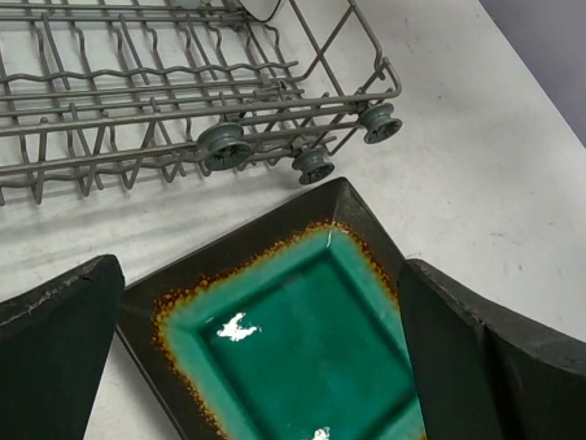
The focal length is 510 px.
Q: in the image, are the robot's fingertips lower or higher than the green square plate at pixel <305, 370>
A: Higher.
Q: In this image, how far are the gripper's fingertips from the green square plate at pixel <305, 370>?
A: Approximately 8.0 inches.
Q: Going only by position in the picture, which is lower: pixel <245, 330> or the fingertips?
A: Pixel <245, 330>.
